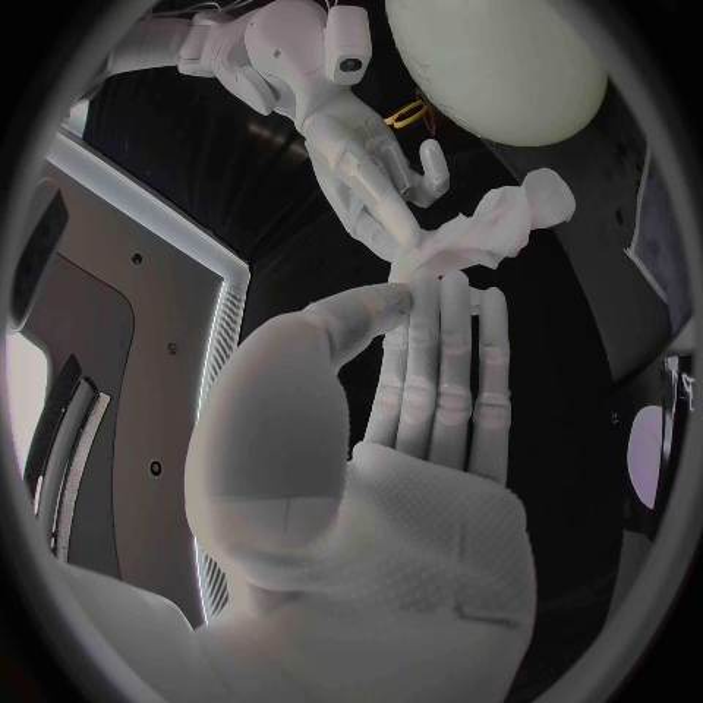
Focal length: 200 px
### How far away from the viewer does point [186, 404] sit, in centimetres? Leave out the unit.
96.9

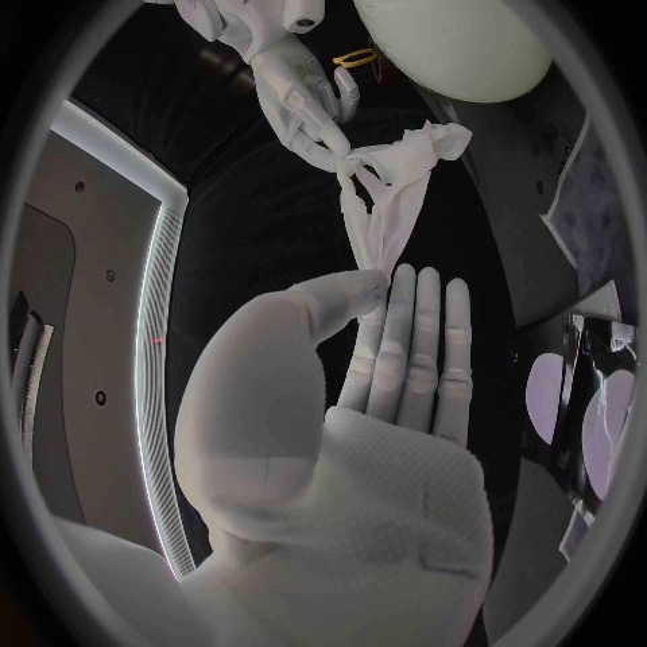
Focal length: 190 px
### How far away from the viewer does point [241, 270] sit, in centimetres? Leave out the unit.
79.7

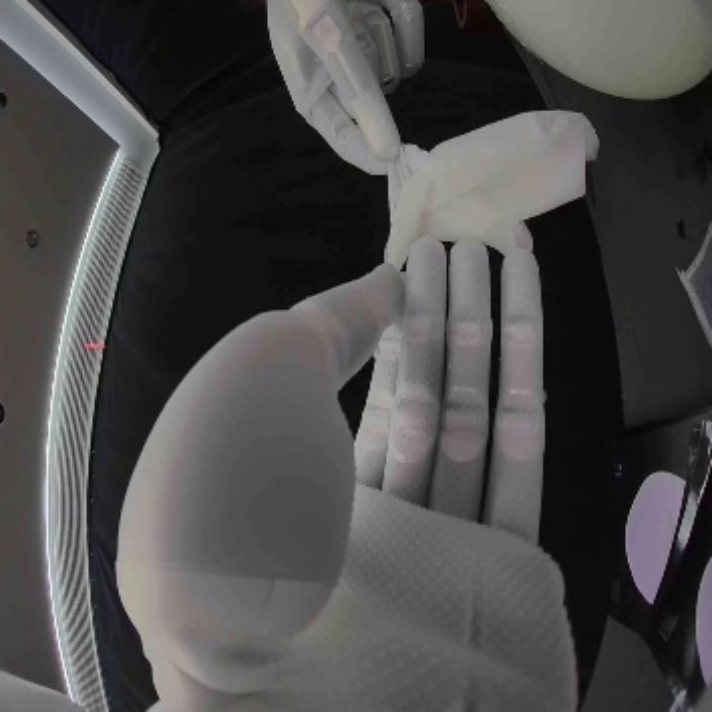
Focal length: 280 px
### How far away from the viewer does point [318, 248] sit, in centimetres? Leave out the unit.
70.1

